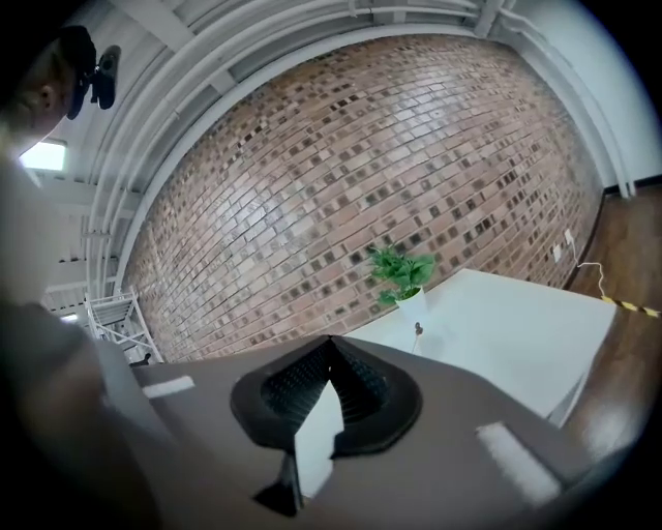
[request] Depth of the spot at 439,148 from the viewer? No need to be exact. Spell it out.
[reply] fifty-six centimetres
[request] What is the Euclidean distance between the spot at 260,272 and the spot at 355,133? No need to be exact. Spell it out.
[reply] eighty-three centimetres
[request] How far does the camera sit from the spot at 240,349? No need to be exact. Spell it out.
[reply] eighty centimetres
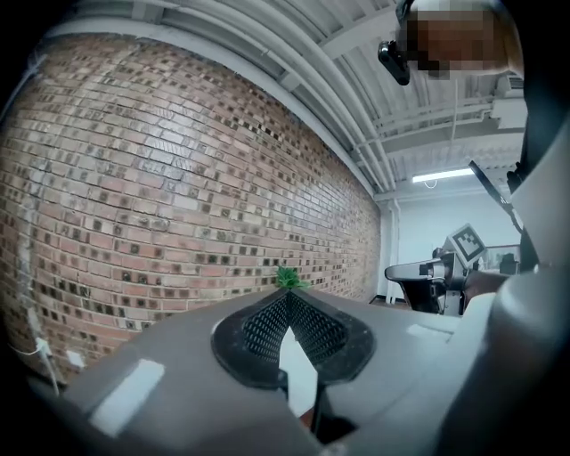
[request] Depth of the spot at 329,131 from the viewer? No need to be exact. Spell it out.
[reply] one hundred eighty-two centimetres
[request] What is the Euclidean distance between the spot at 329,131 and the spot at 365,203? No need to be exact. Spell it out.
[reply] one hundred forty centimetres
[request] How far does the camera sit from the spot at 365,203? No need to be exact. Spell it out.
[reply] two hundred twenty-four centimetres
